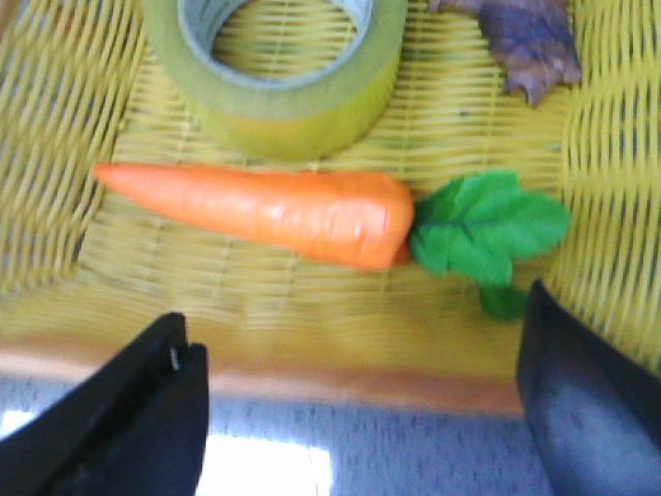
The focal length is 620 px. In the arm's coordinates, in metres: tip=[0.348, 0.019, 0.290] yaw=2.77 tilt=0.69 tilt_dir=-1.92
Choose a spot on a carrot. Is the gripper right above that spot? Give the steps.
Carrot: at (334, 216)
Going straight down, the gripper lands at: (367, 374)
Offset right in the image ~ -0.012 m
Offset up in the image ~ 0.061 m
Image right, in the arm's axes = (cos(yaw), sin(yaw)) = (cos(2.77), sin(2.77)) = (-0.932, 0.363)
Image up, in the arm's axes = (-sin(yaw), cos(yaw)) = (-0.363, -0.932)
Move = offset right * image right + offset up * image up = -0.012 * (-0.932, 0.363) + 0.061 * (-0.363, -0.932) = (-0.011, -0.061) m
Target = tip + move = (0.348, 0.019) + (-0.011, -0.061) = (0.337, -0.042) m
Distance to move = sqrt((-0.011)**2 + (-0.061)**2) = 0.062 m
Lined up (within 0.02 m)? 0.062 >= 0.02, so no
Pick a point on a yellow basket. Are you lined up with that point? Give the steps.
Yellow basket: at (61, 267)
Going straight down, the gripper lands at: (367, 374)
Offset right in the image ~ -0.130 m
Offset up in the image ~ 0.048 m
Image right, in the arm's axes = (cos(yaw), sin(yaw)) = (cos(2.77), sin(2.77)) = (-0.932, 0.363)
Image up, in the arm's axes = (-sin(yaw), cos(yaw)) = (-0.363, -0.932)
Move = offset right * image right + offset up * image up = -0.130 * (-0.932, 0.363) + 0.048 * (-0.363, -0.932) = (0.104, -0.092) m
Target = tip + move = (0.348, 0.019) + (0.104, -0.092) = (0.452, -0.073) m
Distance to move = sqrt(0.104**2 + (-0.092)**2) = 0.139 m
Lined up (within 0.02 m)? 0.139 >= 0.02, so no
